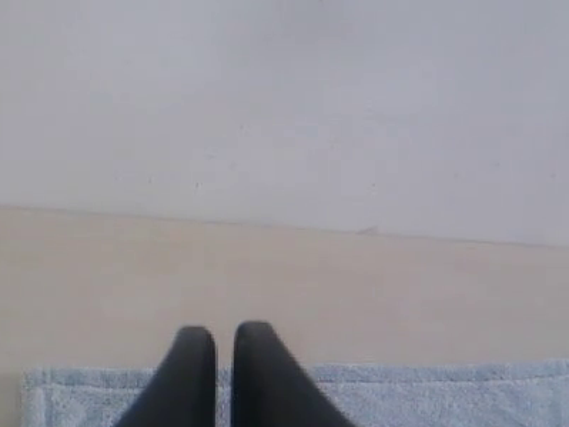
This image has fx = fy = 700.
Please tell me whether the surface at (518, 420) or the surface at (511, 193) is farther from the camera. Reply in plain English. The farther one is the surface at (511, 193).
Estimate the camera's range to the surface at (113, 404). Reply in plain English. About 20.2 inches from the camera.
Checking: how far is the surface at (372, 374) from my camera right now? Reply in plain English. Roughly 24.3 inches from the viewpoint.
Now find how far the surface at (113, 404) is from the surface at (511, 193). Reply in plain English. Approximately 22.0 inches.
